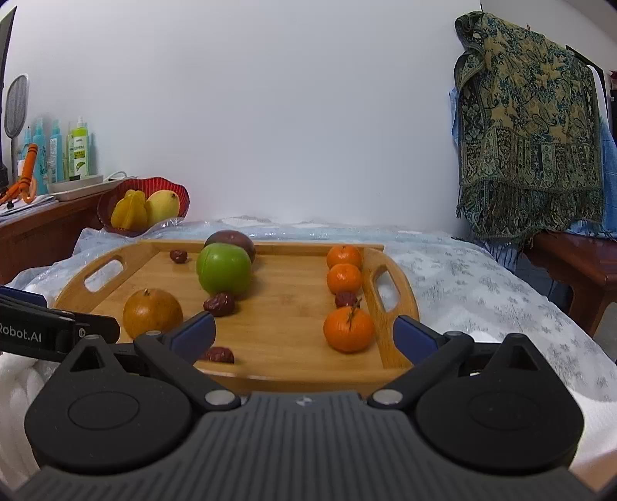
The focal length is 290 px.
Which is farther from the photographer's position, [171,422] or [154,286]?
[154,286]

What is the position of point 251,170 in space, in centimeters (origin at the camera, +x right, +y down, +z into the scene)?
(-14.5, -20.2, 73.9)

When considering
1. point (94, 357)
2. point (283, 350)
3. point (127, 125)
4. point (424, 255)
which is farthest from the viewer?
point (127, 125)

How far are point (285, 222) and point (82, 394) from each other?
736mm

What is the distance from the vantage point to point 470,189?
0.61 meters

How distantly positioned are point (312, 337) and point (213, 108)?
688mm

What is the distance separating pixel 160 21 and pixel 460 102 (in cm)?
91.0

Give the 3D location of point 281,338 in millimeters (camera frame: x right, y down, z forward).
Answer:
(-20, 79, 233)

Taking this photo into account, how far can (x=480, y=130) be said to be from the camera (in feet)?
2.02

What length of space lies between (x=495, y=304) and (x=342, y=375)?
0.803ft

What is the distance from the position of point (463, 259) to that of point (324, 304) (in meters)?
0.30

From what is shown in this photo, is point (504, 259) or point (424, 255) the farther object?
point (504, 259)

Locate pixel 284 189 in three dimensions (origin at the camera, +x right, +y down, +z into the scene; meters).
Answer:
(-0.056, -0.149, 0.751)

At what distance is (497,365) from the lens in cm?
6.4

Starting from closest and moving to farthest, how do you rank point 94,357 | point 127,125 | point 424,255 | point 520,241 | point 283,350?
point 94,357
point 283,350
point 424,255
point 520,241
point 127,125

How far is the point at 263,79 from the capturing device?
66.1cm

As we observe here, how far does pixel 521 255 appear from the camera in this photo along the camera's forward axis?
0.57 m

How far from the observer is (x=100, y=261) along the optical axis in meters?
0.30

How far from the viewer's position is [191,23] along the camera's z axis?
1.979 ft

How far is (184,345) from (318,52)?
76.6cm

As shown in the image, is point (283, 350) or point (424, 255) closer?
point (283, 350)

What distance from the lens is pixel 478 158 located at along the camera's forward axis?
0.62 m

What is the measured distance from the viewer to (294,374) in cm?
17.2
